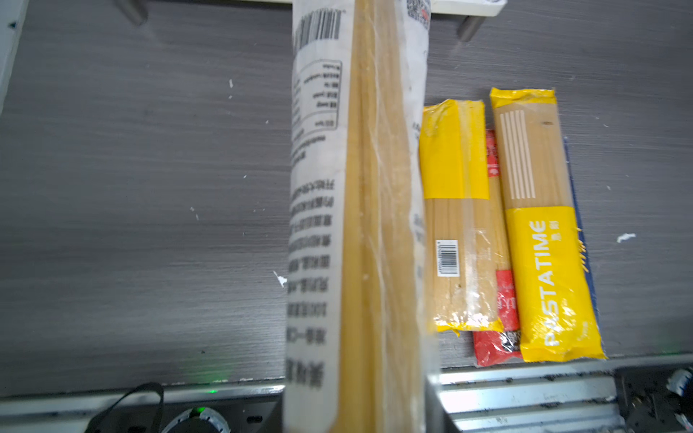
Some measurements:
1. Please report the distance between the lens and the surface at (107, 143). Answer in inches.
11.0 in
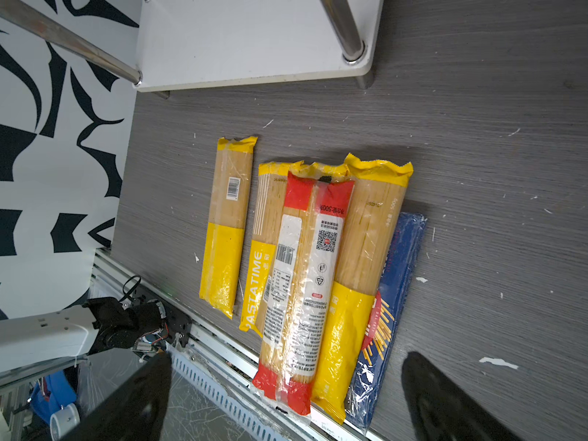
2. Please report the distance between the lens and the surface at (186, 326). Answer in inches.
20.1 in
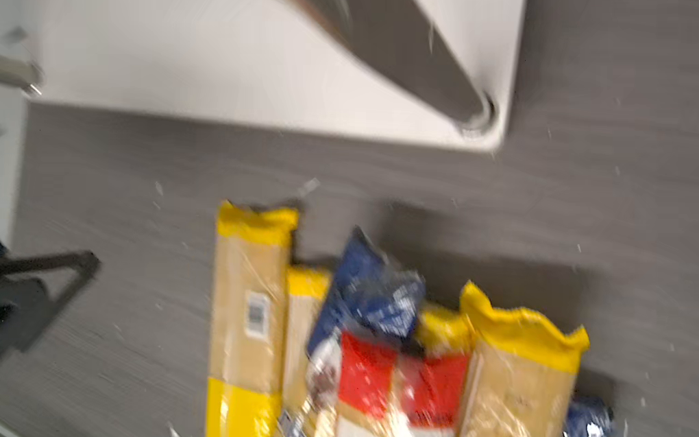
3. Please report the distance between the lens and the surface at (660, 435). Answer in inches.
11.8 in
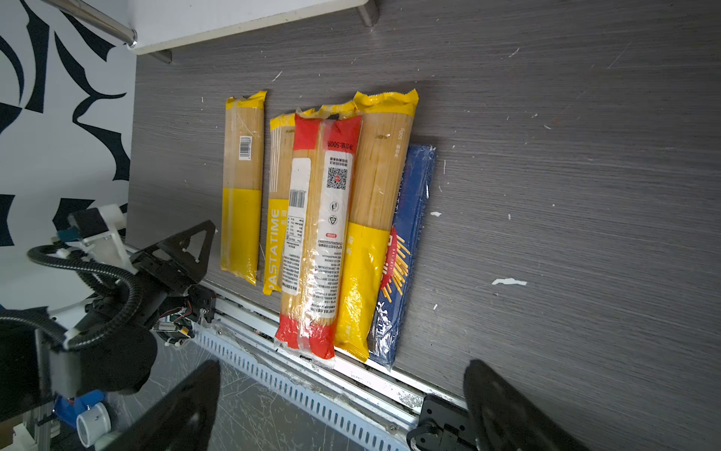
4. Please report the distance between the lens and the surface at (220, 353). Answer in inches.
19.7 in
